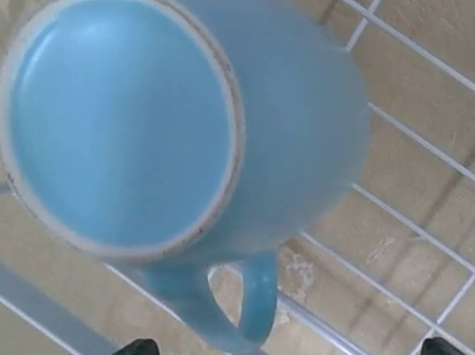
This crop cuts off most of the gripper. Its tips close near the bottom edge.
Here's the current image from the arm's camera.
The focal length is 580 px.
How far do I shift left or right to line up with the light blue mug? (in mm)
Answer:
Left by 18 millimetres
Along the direction of approach, how far does the light blue mug lie ahead of the tips? (in mm)
Answer:
Roughly 14 millimetres
